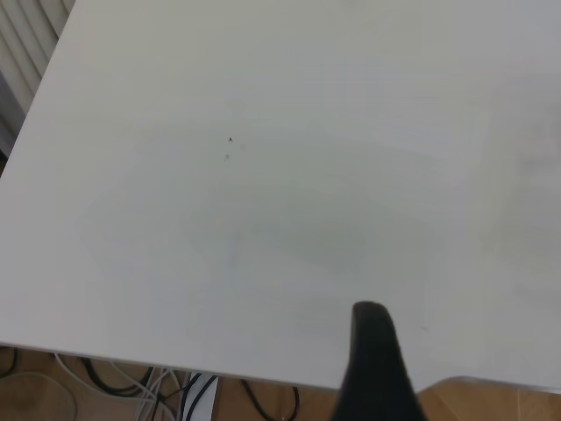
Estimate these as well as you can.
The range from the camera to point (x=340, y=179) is 53.7 cm.
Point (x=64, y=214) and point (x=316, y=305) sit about 25.5 cm from each other.
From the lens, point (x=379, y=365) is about 9.6 cm away.
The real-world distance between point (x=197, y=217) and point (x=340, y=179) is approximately 14.6 cm.
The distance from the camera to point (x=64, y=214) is 51.8 cm.
